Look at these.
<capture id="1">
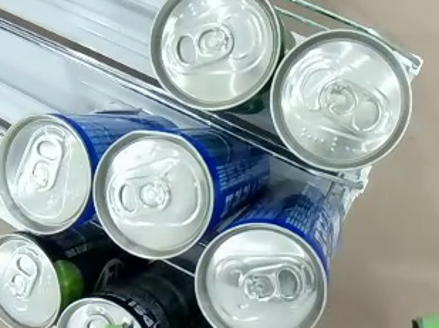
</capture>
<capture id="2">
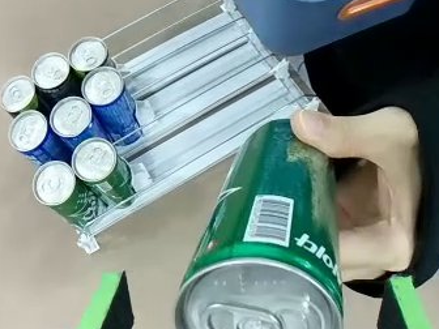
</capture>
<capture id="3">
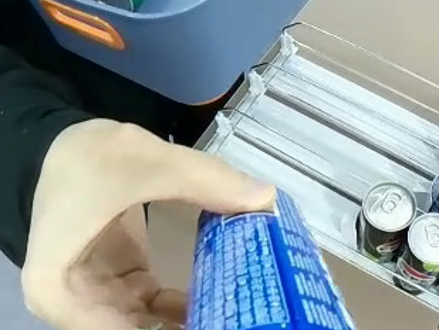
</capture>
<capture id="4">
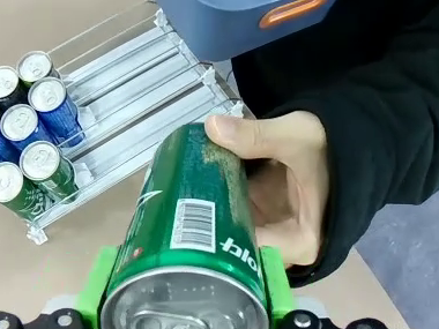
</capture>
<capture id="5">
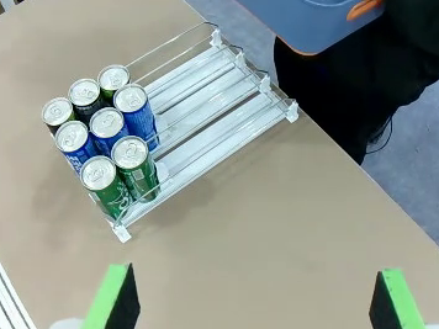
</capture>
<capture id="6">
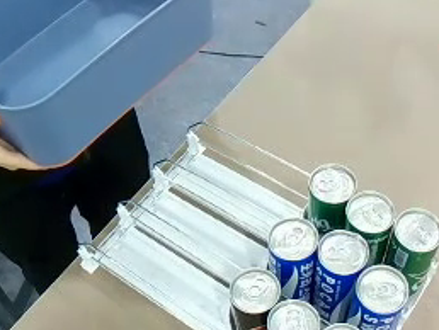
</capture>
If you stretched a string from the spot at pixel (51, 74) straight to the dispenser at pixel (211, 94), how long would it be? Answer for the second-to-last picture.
34.1cm
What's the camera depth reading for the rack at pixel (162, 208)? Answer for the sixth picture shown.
81.7cm
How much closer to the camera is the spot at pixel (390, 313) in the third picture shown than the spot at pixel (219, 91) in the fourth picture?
13.9cm
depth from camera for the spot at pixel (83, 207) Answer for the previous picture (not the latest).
72.7cm
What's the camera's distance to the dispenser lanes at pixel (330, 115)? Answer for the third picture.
64.1cm
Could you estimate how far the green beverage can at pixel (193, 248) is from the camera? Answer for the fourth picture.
10.7cm
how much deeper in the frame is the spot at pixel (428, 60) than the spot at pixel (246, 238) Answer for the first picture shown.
10.8cm
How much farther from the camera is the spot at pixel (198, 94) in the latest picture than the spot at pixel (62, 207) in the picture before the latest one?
147.2cm
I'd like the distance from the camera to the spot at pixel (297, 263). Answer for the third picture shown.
16.1cm
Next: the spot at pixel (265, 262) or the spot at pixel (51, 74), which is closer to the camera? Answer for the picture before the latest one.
the spot at pixel (265, 262)
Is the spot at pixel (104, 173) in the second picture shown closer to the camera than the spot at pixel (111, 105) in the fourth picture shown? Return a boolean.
true
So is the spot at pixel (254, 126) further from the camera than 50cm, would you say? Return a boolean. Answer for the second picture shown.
true
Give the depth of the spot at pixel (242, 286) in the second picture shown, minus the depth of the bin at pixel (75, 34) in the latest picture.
-52.2cm
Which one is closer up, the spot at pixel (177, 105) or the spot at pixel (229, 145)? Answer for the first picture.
the spot at pixel (229, 145)
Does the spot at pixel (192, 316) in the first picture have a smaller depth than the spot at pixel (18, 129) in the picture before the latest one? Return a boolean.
true
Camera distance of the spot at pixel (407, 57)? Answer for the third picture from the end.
36.4cm
